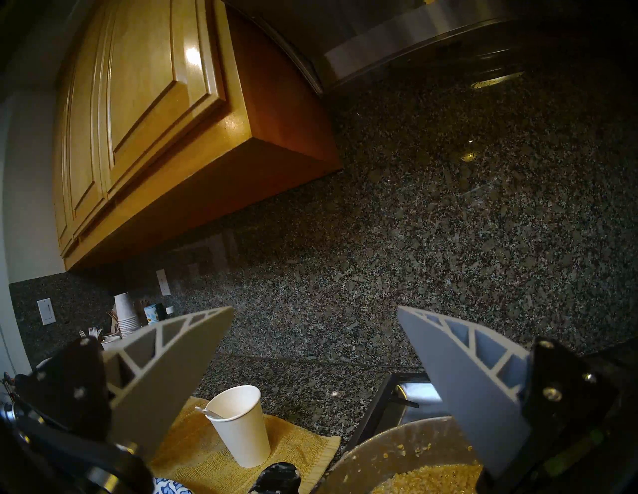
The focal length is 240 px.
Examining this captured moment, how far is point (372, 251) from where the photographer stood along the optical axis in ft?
1.679

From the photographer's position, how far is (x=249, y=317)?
0.727 metres

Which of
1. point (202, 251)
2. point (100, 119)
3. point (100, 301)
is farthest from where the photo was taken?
point (100, 301)

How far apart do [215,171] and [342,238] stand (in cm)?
29.6

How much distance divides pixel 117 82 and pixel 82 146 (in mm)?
297

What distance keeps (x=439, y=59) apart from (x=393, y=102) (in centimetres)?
11.5

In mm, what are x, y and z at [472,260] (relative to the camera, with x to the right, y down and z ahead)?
(288, 29, 420)

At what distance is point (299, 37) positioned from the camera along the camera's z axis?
1.221 ft

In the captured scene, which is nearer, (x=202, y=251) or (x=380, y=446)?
(x=380, y=446)

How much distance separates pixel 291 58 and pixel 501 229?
0.479 meters

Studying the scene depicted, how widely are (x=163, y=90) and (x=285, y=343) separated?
63.7 centimetres

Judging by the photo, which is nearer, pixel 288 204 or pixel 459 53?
pixel 459 53

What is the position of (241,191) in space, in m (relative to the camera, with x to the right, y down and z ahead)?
(-0.153, -0.112, 0.499)

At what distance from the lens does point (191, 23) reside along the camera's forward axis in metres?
0.278

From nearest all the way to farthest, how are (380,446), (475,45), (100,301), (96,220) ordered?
(380,446), (475,45), (96,220), (100,301)

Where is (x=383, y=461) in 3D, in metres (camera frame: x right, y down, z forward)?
(0.063, 0.197, 0.190)

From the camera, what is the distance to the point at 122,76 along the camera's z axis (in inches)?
15.61

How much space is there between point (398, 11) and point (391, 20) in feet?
0.074

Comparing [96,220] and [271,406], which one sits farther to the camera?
[96,220]

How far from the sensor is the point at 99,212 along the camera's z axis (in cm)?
53.0

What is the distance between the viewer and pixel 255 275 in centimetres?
69.2

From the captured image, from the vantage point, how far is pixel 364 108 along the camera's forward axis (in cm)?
47.4

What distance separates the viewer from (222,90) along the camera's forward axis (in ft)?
0.920
